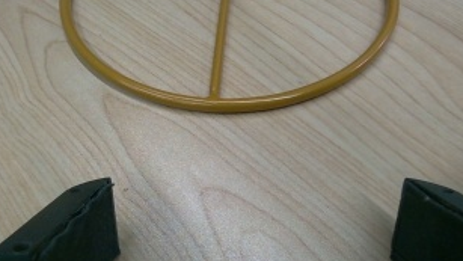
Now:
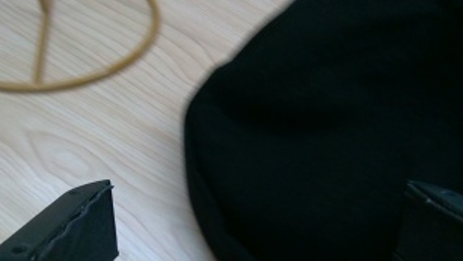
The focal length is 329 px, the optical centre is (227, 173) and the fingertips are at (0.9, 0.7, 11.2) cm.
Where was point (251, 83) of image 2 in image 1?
out of view
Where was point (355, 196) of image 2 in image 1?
out of view
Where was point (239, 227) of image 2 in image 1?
out of view
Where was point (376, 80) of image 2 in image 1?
out of view
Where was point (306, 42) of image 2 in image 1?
out of view
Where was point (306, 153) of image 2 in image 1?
out of view
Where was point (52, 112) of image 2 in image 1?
[236, 151]
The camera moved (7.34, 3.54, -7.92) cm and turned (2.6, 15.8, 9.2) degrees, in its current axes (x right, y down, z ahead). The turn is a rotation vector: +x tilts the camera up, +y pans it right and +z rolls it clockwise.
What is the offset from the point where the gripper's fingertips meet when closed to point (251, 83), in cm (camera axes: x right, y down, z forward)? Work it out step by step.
Match in image 1: out of view, so can't triangulate
Depth ~ 14.1 cm
Right of the camera = (x - centre x) * depth / focal length = (251 - 227) * 14.1 / 329 = 1.0 cm
Down from the camera = (y - centre y) * depth / focal length = (83 - 173) * 14.1 / 329 = -3.9 cm
From the fingertips = (right, down, depth) - fingertips = (1.0, -3.9, 14.1) - (0.9, 0.7, 11.2) = (0.1, -4.6, 2.9) cm
Is that point where the fingertips would close? no
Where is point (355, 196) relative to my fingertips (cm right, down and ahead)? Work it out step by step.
Match in image 1: out of view, so can't triangulate
Depth ~ 12.8 cm
Right of the camera = (x - centre x) * depth / focal length = (355 - 227) * 12.8 / 329 = 5.0 cm
Down from the camera = (y - centre y) * depth / focal length = (196 - 173) * 12.8 / 329 = 0.9 cm
From the fingertips = (right, down, depth) - fingertips = (5.0, 0.9, 12.8) - (0.9, 0.7, 11.2) = (4.1, 0.2, 1.6) cm
Is that point where the fingertips would close? maybe
